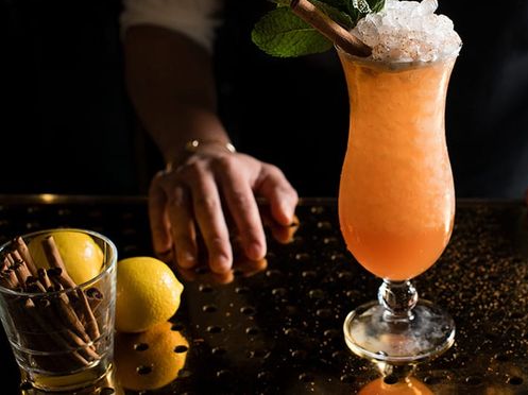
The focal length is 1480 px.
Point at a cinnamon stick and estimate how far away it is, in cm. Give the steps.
Location: (65, 318)
Edges: (29, 277), (90, 360)
Size in the image = √((90 - 29)² + (360 - 277)²) = 103 px
True size ≈ 6.9 cm
Depth = focal length · true size / size in the image = 1480 · 6.9 / 103 = 99.1 cm
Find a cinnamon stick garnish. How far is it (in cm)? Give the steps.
Location: (328, 28)
Edges: (292, 0), (368, 55)
Size in the image = √((368 - 292)² + (55 - 0)²) = 94 px
True size ≈ 6.1 cm
Depth = focal length · true size / size in the image = 1480 · 6.1 / 94 = 96.0 cm
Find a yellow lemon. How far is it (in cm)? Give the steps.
Location: (145, 293)
Edges: (135, 331), (154, 258)
Size in the image = √((154 - 135)² + (331 - 258)²) = 75 px
True size ≈ 5.5 cm
Depth = focal length · true size / size in the image = 1480 · 5.5 / 75 = 108.5 cm
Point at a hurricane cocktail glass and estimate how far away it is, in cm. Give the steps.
Location: (396, 203)
Edges: (396, 63), (398, 362)
Size in the image = √((398 - 396)² + (362 - 63)²) = 299 px
True size ≈ 20.9 cm
Depth = focal length · true size / size in the image = 1480 · 20.9 / 299 = 103.5 cm
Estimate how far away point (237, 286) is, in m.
1.136
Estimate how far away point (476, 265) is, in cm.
116.4
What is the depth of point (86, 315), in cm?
99.9
